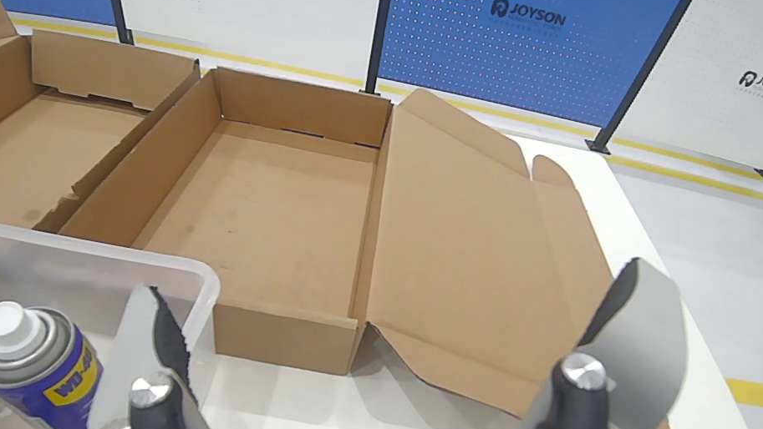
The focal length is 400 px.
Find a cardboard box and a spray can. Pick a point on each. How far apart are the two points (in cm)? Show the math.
Cardboard box: pixel (333, 212), depth ~ 41.4 cm
Spray can: pixel (32, 355), depth ~ 16.8 cm
Offset in the image plane ~ 14.5 cm
Depth offset = 41.4 - 16.8 = 24.6 cm
Total distance = sqrt(offset in the image plane**2 + depth offset**2) = sqrt(14.5**2 + 24.6**2) = 28.6 cm
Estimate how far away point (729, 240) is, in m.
1.940
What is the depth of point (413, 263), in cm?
30.5
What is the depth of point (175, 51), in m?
2.341
